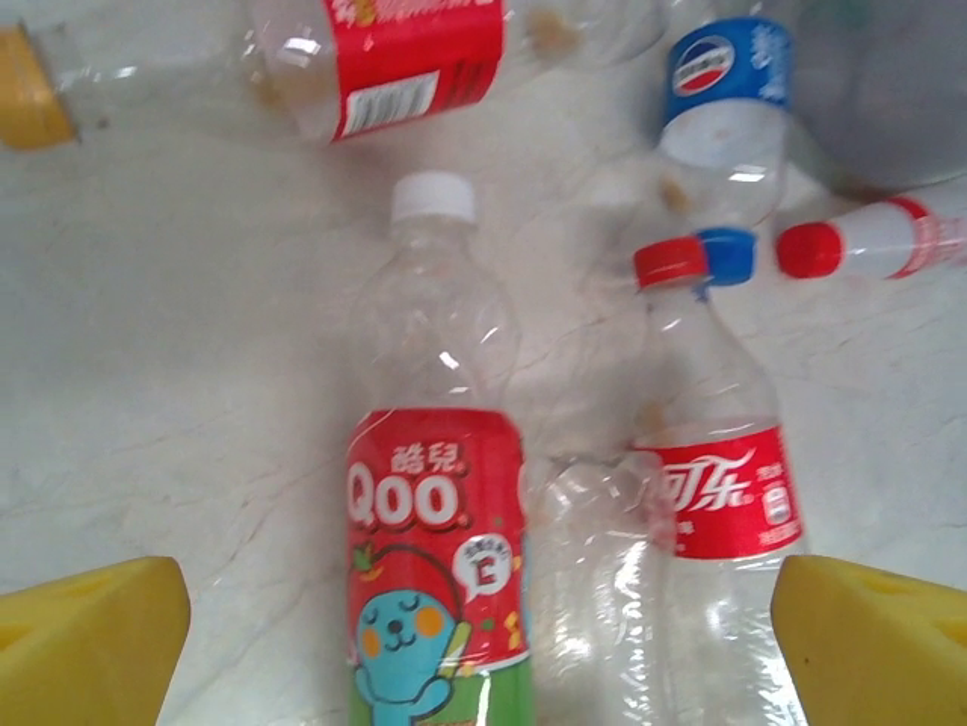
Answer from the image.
To tow the Coca-Cola bottle at column 726, row 498 over to the Qoo bottle at column 438, row 560, which way should the robot drag it, right or left?
=> left
Seen through the front of a slide of this image, which side holds the Coca-Cola bottle at column 726, row 498, left or right?
=> right
